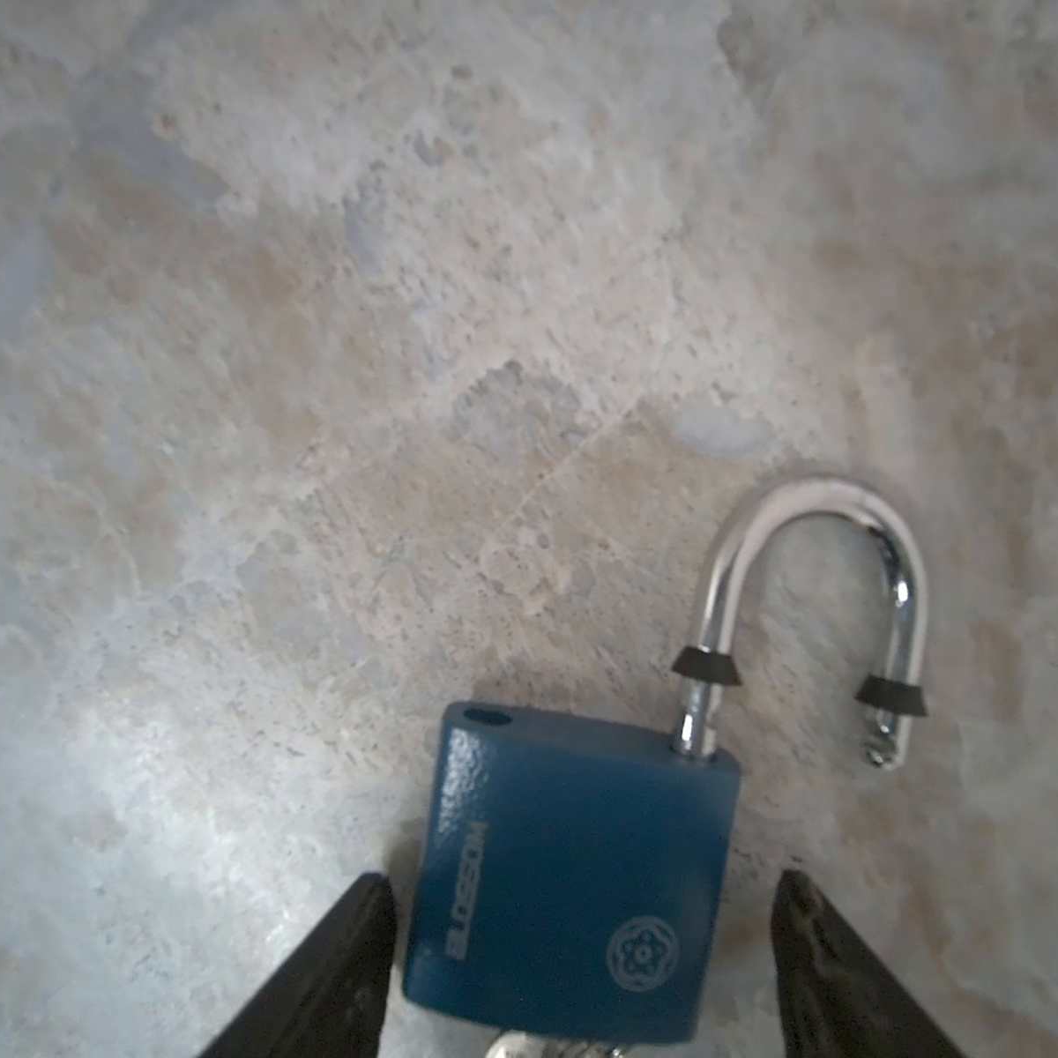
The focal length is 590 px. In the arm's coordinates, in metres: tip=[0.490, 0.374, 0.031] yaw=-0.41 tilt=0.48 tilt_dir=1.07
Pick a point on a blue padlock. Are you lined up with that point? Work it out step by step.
Blue padlock: pixel (577, 869)
Where the gripper would land: (560, 910)
Error right in the picture: about 0.002 m
Error up in the picture: about 0.012 m
Picture right, in the arm's axes = (cos(yaw), sin(yaw)) = (cos(-0.41), sin(-0.41)) = (0.917, -0.399)
Picture up, in the arm's axes = (-sin(yaw), cos(yaw)) = (0.399, 0.917)
Move = error right * picture right + error up * picture up = 0.002 * (0.917, -0.399) + 0.012 * (0.399, 0.917) = (0.007, 0.010) m
Goal = tip + move = (0.490, 0.374) + (0.007, 0.010) = (0.497, 0.384) m
Distance to move = sqrt(0.007^2 + 0.010^2) = 0.012 m
Lined up (within 0.02 m)? 0.012 < 0.02, so yes
